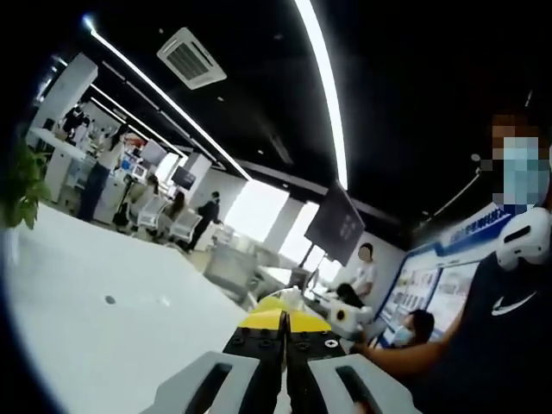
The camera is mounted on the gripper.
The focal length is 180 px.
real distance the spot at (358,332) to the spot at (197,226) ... 3.63 meters
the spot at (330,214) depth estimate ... 0.97 meters
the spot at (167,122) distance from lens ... 4.07 meters
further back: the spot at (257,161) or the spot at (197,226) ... The spot at (257,161)
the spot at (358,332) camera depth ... 0.28 meters
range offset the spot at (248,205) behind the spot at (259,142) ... 1.95 meters
